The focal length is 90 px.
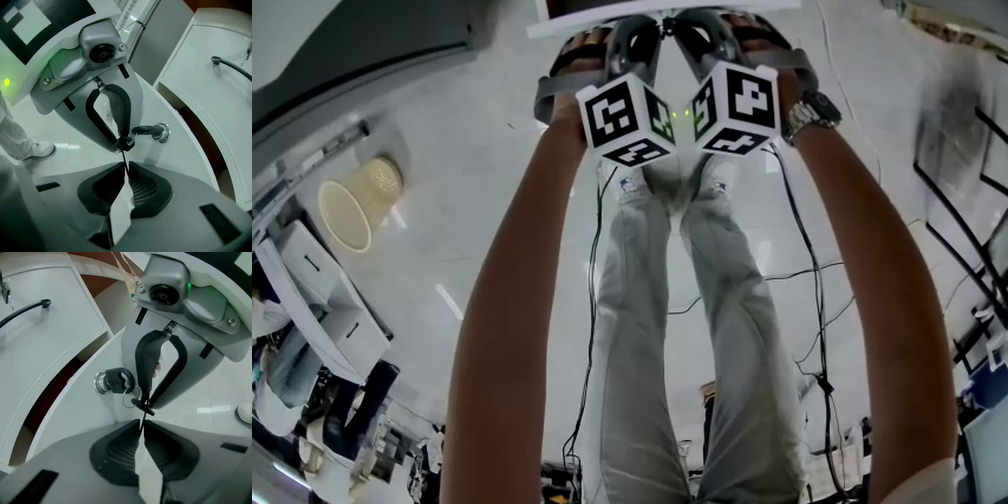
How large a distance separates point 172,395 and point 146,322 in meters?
0.100

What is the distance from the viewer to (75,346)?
0.141 metres

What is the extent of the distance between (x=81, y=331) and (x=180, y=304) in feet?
0.548

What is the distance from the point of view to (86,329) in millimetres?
160

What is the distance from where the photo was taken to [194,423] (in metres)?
0.322

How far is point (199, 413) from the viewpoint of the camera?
337 millimetres

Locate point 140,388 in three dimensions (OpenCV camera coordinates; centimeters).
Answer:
(2.1, 1.5, 12.4)

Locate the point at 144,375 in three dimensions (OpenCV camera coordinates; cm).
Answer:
(2.7, -0.3, 12.2)

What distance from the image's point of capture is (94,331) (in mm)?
176

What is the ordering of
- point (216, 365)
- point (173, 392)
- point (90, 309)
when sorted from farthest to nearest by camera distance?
point (90, 309) > point (173, 392) > point (216, 365)

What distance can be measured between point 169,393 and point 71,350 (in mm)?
168

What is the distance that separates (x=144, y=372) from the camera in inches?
4.76

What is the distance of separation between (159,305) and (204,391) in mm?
554

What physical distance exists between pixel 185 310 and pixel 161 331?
0.117ft

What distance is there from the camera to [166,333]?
94 mm

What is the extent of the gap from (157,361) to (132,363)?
4.4 cm

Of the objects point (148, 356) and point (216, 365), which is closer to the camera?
point (216, 365)

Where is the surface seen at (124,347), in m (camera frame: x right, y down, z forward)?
(-0.002, -0.042, 0.116)

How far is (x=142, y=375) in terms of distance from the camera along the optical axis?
0.118m

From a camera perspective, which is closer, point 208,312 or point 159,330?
point 208,312

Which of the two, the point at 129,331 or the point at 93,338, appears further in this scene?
the point at 93,338

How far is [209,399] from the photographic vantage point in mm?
347

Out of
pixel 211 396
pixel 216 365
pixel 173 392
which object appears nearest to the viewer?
pixel 216 365
